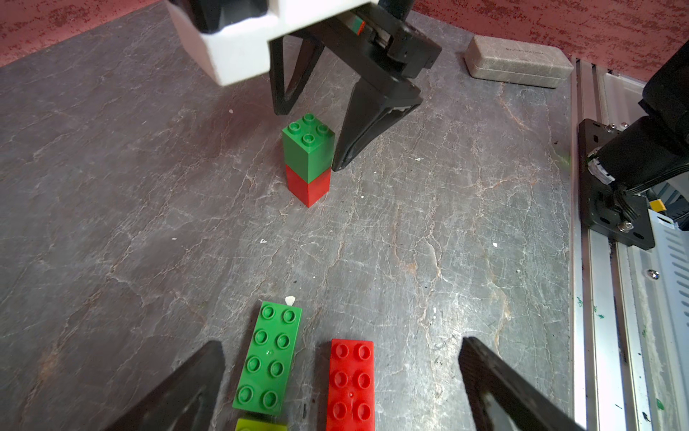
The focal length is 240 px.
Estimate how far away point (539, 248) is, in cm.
26.0
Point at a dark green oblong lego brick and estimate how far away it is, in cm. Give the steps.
Position in the image: (307, 135)
Edge pixels: (289, 166), (327, 126)
Apparent size = √((327 - 289)² + (166 - 126)²) = 55 px
Actual size ≈ 4.8 cm
Distance = focal length · actual size / apparent size = 240 · 4.8 / 55 = 20.9 cm
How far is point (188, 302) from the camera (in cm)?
19.9
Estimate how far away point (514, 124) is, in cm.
36.2
